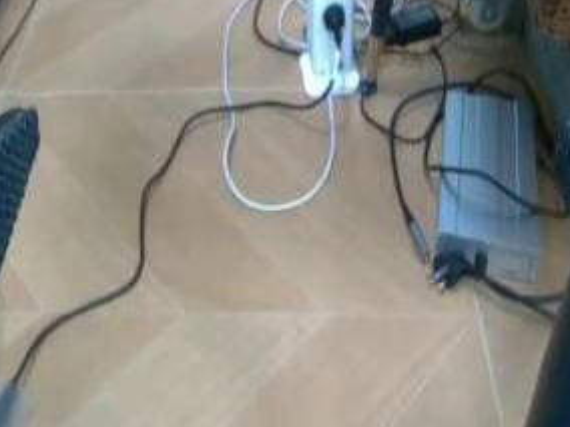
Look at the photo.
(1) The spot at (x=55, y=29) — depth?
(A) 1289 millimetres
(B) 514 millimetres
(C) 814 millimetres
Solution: (A)
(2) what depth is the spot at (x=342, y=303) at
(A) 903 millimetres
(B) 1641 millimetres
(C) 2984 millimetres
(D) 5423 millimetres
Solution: (A)
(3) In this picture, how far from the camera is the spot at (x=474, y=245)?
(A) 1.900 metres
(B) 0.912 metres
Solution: (B)
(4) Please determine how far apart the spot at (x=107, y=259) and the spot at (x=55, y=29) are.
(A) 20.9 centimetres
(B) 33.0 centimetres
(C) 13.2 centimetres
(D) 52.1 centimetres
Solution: (D)
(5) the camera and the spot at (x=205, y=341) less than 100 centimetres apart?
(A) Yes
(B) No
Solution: (A)
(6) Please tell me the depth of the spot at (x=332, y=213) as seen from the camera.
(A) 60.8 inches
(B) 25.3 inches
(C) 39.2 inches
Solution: (C)
